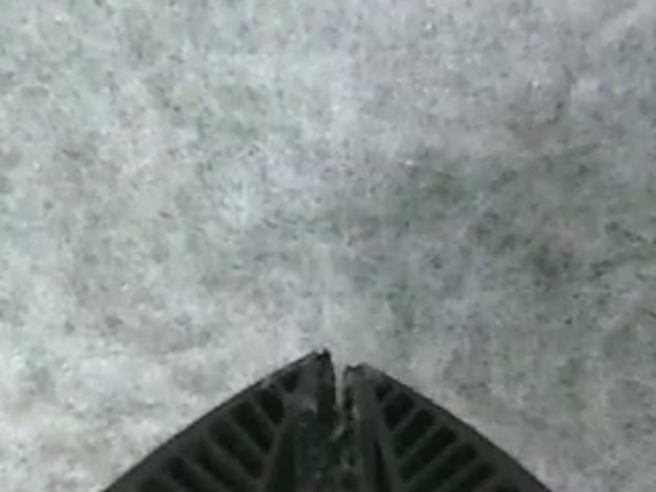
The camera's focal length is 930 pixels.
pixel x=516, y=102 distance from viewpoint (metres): 0.134
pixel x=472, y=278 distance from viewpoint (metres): 0.137
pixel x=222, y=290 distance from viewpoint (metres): 0.140
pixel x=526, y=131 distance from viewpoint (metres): 0.134
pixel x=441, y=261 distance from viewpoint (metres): 0.137
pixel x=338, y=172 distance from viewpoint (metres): 0.138
